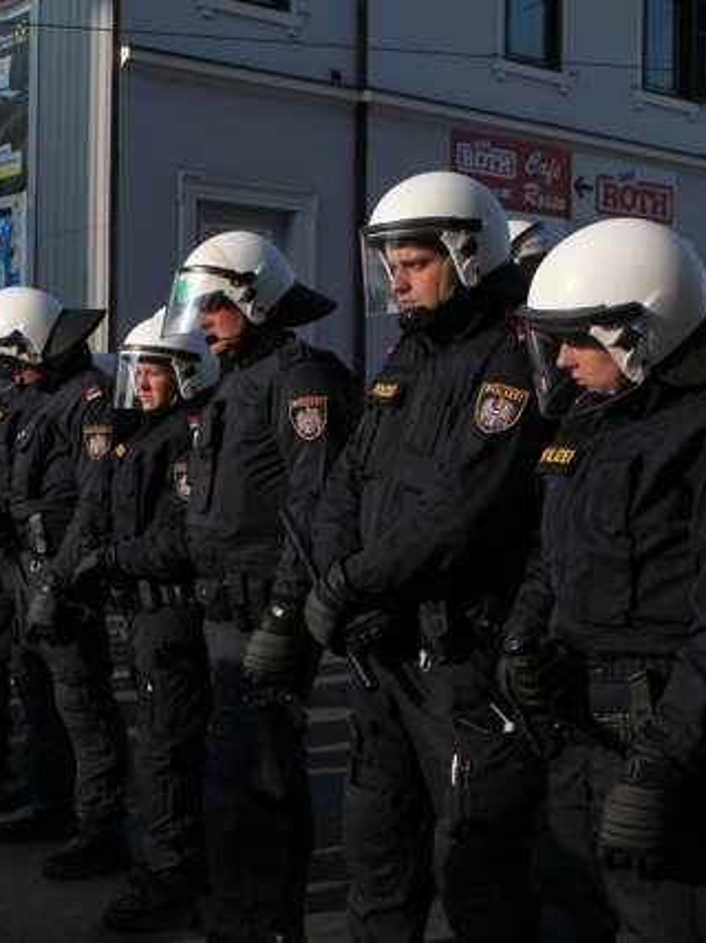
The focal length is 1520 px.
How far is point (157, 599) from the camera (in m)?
4.566
